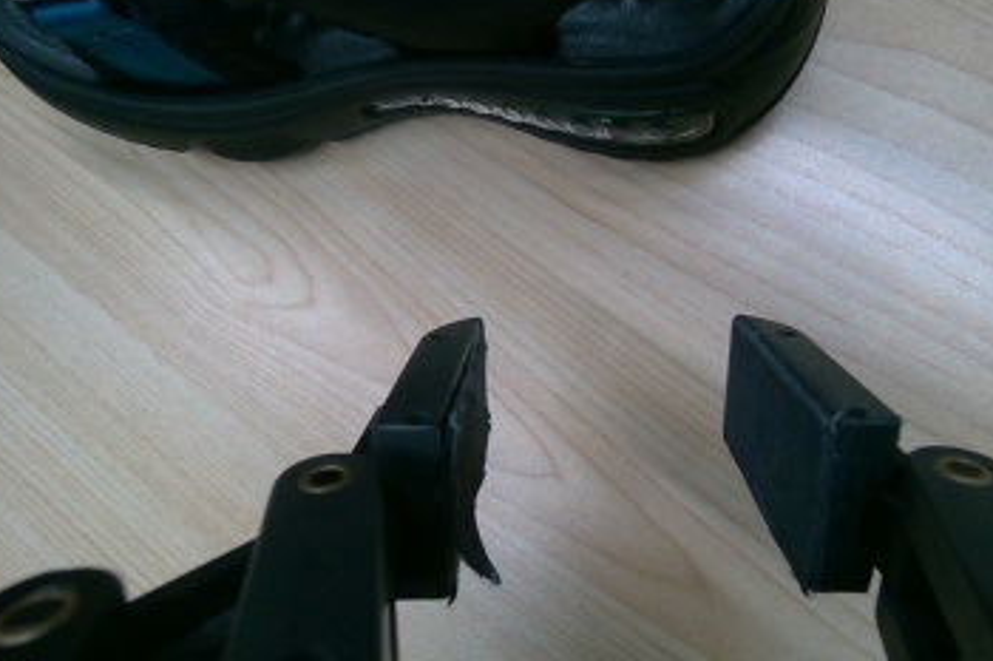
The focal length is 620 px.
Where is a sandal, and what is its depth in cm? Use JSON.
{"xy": [251, 69], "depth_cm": 13.6}
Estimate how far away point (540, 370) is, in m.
0.146
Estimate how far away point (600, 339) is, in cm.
14.5
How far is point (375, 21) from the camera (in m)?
0.107
